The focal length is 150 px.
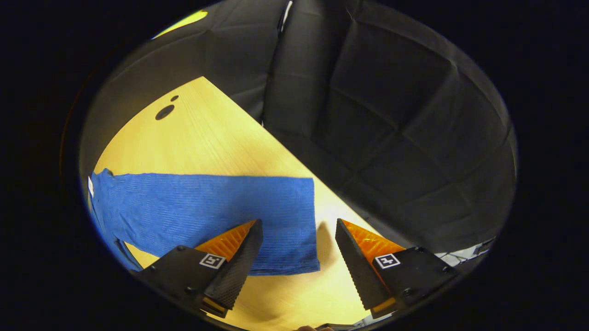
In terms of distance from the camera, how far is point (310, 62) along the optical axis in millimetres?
455

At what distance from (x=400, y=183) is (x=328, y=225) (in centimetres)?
64.4

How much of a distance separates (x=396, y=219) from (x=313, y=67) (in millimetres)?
1061

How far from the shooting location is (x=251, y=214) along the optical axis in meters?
0.138

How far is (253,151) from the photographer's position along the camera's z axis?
0.567 ft

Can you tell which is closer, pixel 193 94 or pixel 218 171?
pixel 218 171

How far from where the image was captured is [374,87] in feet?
1.305

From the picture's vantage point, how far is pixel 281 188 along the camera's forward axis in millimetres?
157

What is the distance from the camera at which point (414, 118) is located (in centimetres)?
36.2

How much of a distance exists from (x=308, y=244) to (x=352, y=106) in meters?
0.593

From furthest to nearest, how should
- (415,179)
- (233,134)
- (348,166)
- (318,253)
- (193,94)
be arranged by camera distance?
(348,166) → (415,179) → (193,94) → (233,134) → (318,253)

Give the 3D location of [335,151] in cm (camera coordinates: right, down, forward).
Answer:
(21.8, -10.7, 78.4)

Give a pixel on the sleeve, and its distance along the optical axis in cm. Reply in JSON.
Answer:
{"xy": [207, 215], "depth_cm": 12.7}

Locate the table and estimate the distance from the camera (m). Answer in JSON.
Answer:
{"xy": [207, 138], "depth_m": 0.172}

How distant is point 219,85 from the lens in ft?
1.541

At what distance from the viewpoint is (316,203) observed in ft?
0.517

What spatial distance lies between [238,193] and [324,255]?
120 mm

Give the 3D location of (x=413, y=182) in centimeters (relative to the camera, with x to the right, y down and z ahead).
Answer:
(54.6, 6.9, 51.8)

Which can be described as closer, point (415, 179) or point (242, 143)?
point (242, 143)
